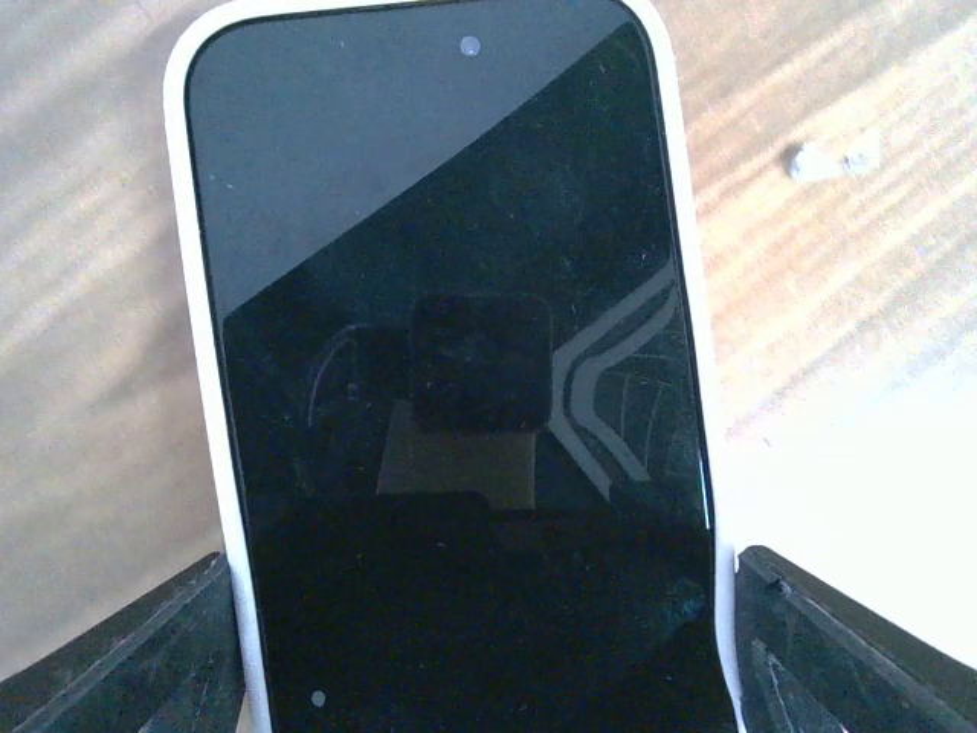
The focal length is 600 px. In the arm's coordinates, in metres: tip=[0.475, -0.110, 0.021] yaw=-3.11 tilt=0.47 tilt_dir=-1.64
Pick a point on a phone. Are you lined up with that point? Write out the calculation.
Phone: pixel (443, 266)
Going straight down, the gripper lands at: (490, 587)
Error right in the image ≈ -0.007 m
Error up in the image ≈ 0.049 m
Image right, in the arm's axes = (cos(yaw), sin(yaw)) = (cos(-3.11), sin(-3.11)) = (-1.000, -0.032)
Image up, in the arm's axes = (-sin(yaw), cos(yaw)) = (0.032, -1.000)
Move = error right · image right + error up · image up = -0.007 · (-1.000, -0.032) + 0.049 · (0.032, -1.000) = (0.009, -0.049) m
New position = tip + move = (0.475, -0.110) + (0.009, -0.049) = (0.484, -0.159) m
Distance to move = √(0.009² + (-0.049)²) = 0.050 m
Lined up (within 0.02 m)? 0.050 ≥ 0.02, so no
